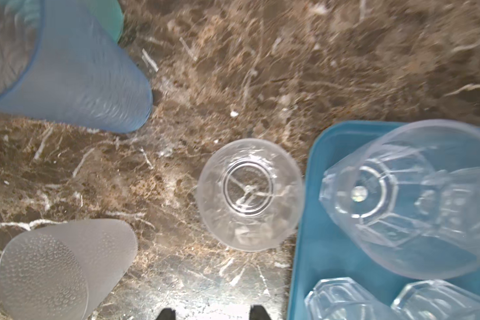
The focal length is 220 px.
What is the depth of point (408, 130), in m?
0.124
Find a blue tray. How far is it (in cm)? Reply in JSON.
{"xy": [328, 256], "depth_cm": 22.1}
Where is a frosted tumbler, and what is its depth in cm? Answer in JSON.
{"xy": [62, 264], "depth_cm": 15.8}
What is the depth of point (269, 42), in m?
0.216
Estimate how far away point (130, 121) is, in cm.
21.6
